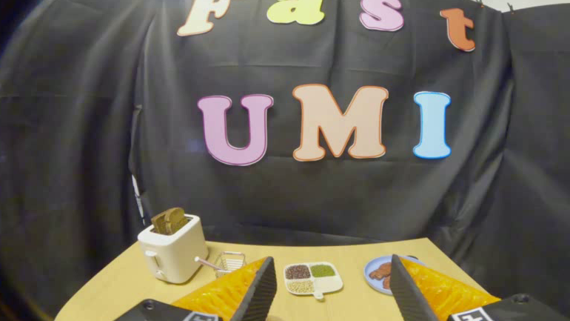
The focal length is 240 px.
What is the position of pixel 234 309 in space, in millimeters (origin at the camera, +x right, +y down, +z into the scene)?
(-27, 72, 85)

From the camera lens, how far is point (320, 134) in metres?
0.879

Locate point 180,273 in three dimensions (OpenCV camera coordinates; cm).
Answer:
(-30.8, 34.2, 55.9)

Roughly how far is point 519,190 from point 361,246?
69.1 centimetres

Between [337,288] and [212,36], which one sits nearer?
[337,288]

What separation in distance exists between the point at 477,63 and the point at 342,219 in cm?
98.4

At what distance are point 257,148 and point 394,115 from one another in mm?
544

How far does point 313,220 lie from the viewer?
0.934m

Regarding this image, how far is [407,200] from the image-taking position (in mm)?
846

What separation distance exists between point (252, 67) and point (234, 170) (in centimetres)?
46.8

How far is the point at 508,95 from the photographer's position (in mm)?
662

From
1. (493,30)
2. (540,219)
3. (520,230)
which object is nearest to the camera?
(540,219)

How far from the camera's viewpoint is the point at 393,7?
2.482 ft

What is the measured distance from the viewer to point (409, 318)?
0.084 metres

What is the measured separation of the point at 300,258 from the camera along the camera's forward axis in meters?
0.713

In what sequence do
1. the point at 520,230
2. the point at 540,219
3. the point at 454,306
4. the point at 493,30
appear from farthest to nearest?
the point at 493,30 → the point at 520,230 → the point at 540,219 → the point at 454,306

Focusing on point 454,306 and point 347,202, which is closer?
point 454,306

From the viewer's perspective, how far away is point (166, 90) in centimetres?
97.4

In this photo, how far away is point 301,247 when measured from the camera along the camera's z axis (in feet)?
2.555

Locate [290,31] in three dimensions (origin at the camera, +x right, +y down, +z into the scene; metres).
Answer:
(-0.008, -0.585, 0.842)

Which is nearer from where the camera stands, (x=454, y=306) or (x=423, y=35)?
(x=454, y=306)

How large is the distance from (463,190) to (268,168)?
2.596 feet

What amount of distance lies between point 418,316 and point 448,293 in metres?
0.019
